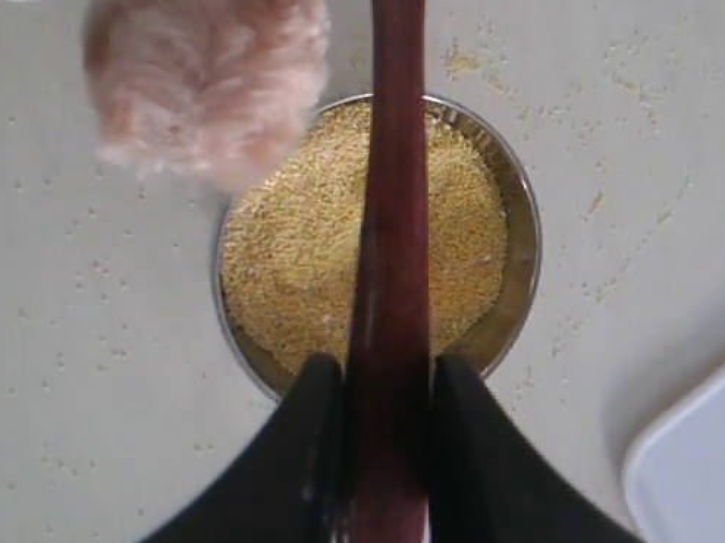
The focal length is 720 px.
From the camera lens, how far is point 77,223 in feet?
1.019

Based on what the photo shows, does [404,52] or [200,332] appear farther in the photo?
[200,332]

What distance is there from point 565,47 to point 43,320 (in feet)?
0.916

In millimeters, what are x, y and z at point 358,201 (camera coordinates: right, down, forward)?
(-2, -29, 304)

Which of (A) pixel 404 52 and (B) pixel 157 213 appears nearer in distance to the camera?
(A) pixel 404 52

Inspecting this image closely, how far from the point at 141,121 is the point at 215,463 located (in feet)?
0.801

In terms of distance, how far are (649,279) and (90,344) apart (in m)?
0.295

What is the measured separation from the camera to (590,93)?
14.72 inches

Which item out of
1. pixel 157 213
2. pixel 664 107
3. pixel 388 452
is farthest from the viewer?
pixel 664 107

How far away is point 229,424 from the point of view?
348 mm

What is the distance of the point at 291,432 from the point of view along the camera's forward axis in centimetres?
9.2

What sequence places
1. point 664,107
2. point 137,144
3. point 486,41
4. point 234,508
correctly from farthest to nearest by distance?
point 664,107 → point 486,41 → point 137,144 → point 234,508

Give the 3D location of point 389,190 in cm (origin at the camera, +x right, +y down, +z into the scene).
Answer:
(0.4, -1.2, 10.9)

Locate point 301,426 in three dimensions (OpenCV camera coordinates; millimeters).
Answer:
(-8, 19, 94)

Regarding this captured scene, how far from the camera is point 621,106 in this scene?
0.382 meters

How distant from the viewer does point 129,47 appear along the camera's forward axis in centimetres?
13.6

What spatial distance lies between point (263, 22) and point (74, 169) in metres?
0.194

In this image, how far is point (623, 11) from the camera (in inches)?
14.59

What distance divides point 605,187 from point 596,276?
50 millimetres

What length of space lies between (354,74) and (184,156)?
20.2cm

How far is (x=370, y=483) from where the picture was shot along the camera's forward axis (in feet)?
0.347

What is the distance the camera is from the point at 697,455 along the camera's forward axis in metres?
0.442
